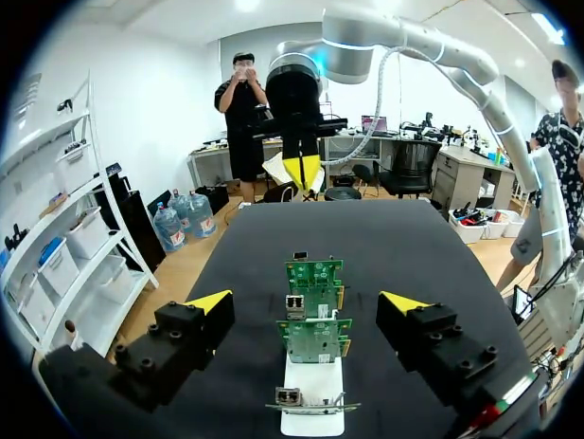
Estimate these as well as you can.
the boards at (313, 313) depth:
26.9 cm
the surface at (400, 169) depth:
158.6 cm
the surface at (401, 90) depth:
216.5 cm
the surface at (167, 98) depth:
180.0 cm
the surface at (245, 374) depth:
22.6 cm
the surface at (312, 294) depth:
24.5 cm
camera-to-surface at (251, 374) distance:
22.6 cm
